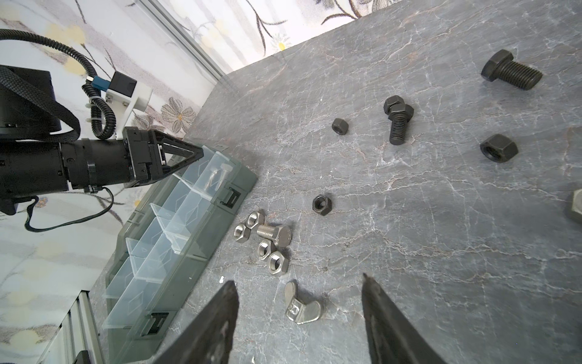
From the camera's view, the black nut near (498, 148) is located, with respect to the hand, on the right.
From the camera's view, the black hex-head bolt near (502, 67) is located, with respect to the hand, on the right.
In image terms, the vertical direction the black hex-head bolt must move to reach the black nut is down.
